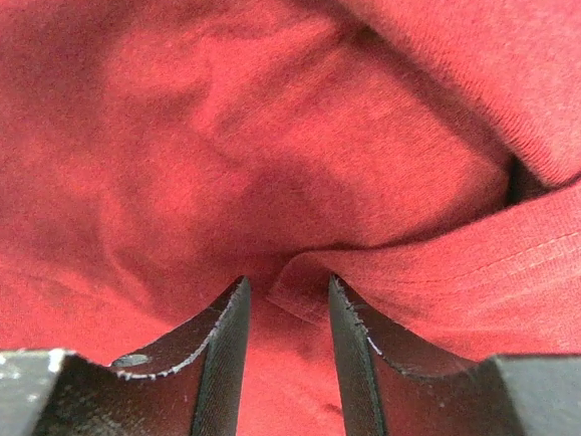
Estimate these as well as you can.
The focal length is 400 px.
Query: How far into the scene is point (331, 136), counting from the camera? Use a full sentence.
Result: The z-distance from the camera to point (331, 136) is 10.9 centimetres.
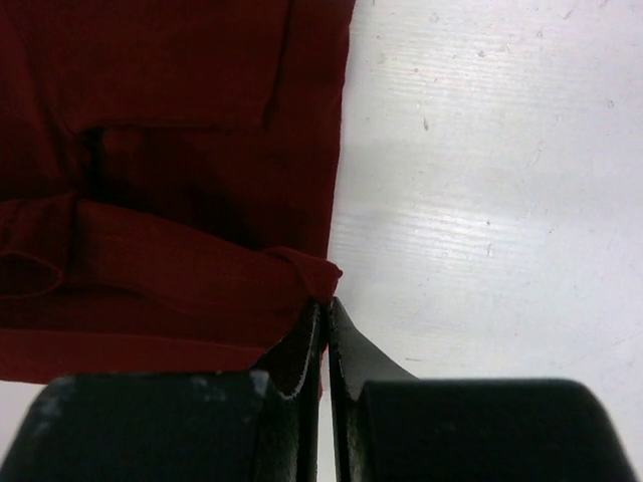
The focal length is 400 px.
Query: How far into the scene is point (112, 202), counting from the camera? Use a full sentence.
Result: The z-distance from the camera to point (112, 202) is 20.4 centimetres.
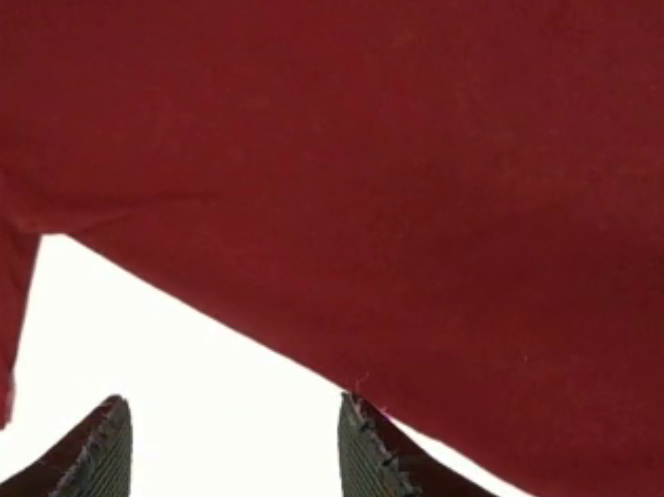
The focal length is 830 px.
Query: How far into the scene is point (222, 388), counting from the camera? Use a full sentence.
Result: The z-distance from the camera to point (222, 388) is 30.3 centimetres.
